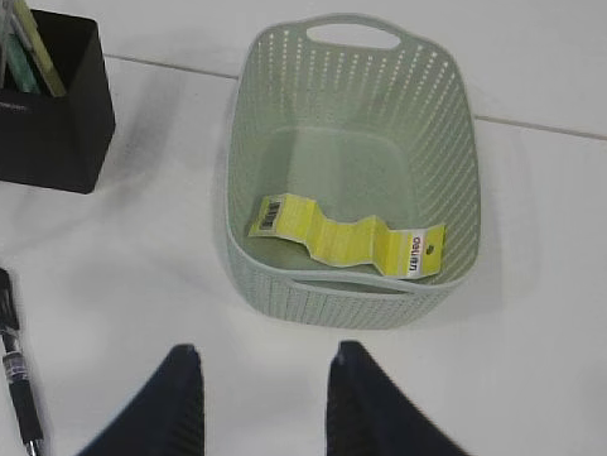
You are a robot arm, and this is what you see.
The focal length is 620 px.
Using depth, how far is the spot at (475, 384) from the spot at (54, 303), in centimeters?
I get 28 cm.
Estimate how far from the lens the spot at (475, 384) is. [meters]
Maybe 0.41 m.
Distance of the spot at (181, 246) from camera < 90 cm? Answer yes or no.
yes
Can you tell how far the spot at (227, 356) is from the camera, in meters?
About 0.40 m from the camera.
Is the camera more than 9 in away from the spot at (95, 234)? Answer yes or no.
yes
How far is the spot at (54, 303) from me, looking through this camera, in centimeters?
The spot at (54, 303) sits about 41 cm away.
